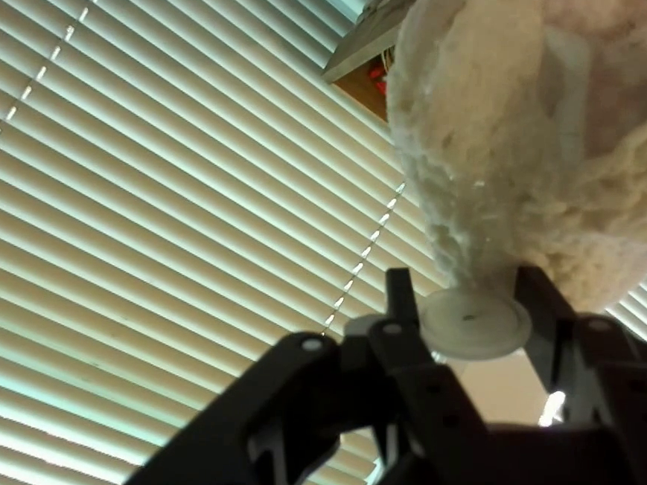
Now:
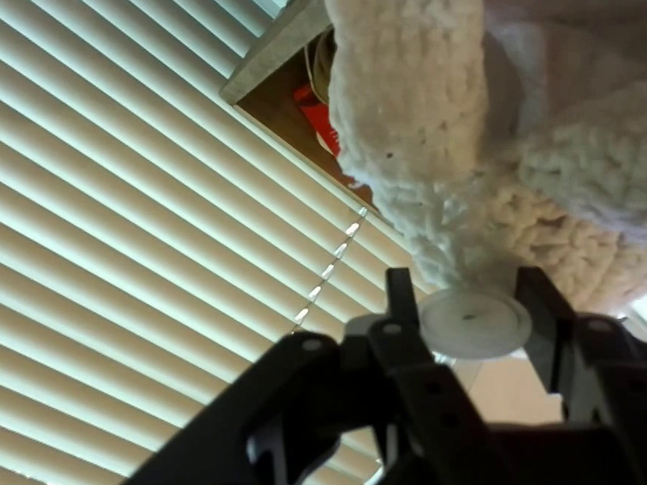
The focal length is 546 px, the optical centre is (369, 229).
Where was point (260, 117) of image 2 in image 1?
[349, 90]
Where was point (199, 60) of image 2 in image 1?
[299, 51]
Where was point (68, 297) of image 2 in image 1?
[221, 221]
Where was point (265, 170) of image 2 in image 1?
[345, 129]
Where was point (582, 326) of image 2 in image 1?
on the gripper
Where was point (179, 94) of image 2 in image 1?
[286, 77]
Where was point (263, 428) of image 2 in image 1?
on the gripper
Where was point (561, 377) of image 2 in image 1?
on the gripper
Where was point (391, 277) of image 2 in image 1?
on the gripper
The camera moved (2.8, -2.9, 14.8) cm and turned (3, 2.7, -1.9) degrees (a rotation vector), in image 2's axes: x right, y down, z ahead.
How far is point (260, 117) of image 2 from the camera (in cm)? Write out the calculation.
Same point in image 1: (349, 90)
Lens distortion: small
Corrected for the turn = (349, 90) rotated by (-3, -2.7, 1.9) degrees = (328, 119)
Parallax in x = 328 - 260 = 68 px
Pixels from centre = 328 - 369 = -41 px
Depth = (focal length * move right - pixels from centre * move ahead) / parallax = (546 * 2.8 - (-41) * 14.8) / 68 = (1528.8 - (-606.8)) / 68 = 2135.6 / 68 = 31.4 cm
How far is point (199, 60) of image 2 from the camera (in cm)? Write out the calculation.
Same point in image 1: (299, 51)
Lens distortion: small
Corrected for the turn = (299, 51) rotated by (-3, -2.7, 1.9) degrees = (279, 78)
Parallax in x = 279 - 199 = 80 px
Pixels from centre = 279 - 369 = -90 px
Depth = (focal length * move right - pixels from centre * move ahead) / parallax = (546 * 2.8 - (-90) * 14.8) / 80 = (1528.8 - (-1332)) / 80 = 2860.8 / 80 = 35.8 cm
